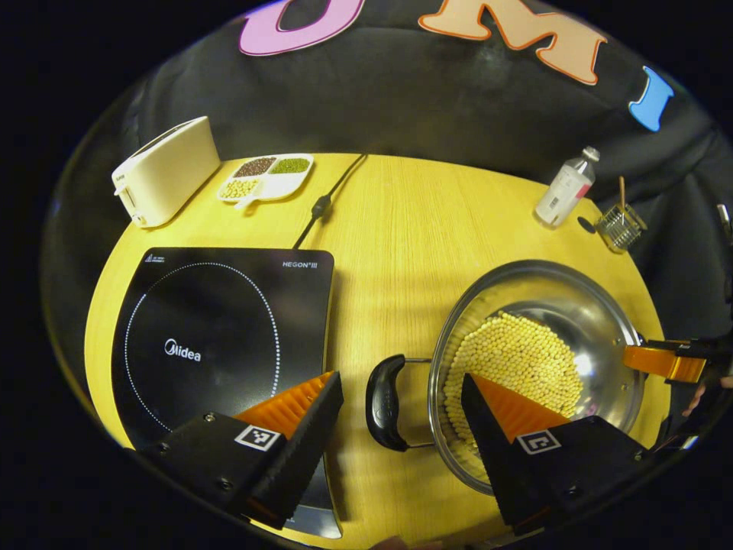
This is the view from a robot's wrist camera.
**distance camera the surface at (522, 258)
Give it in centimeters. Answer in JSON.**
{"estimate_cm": 29.9}

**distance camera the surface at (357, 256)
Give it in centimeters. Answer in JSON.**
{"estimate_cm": 29.7}

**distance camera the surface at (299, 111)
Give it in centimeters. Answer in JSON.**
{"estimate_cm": 35.3}

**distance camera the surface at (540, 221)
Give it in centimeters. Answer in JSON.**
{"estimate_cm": 33.9}

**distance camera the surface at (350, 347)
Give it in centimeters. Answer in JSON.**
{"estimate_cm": 23.1}

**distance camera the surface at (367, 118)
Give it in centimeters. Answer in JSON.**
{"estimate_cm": 36.7}

